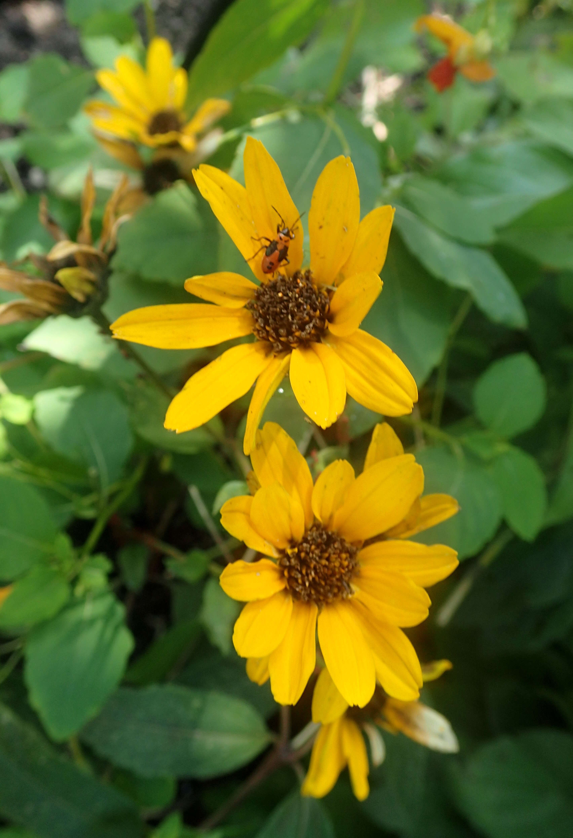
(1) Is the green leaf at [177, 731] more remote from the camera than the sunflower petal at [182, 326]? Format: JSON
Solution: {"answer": true}
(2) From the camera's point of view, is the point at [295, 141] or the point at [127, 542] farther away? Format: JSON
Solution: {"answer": "point at [127, 542]"}
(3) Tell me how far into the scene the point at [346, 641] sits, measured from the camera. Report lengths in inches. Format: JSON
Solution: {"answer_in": 6.5}
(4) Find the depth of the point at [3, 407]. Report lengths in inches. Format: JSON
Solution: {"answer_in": 10.4}
